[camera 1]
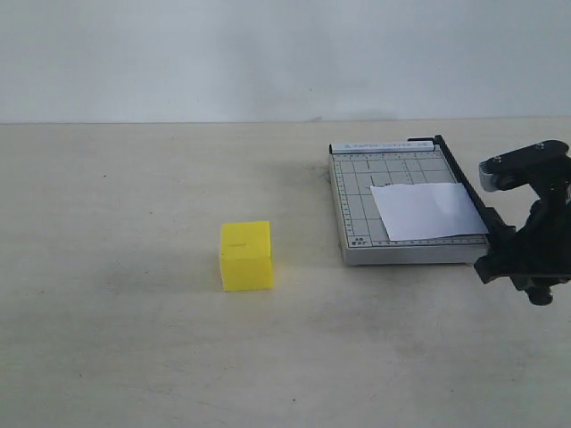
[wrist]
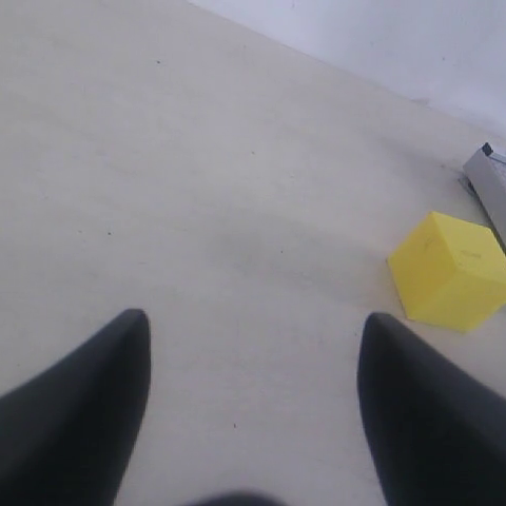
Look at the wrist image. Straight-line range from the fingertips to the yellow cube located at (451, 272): 26.8 cm.
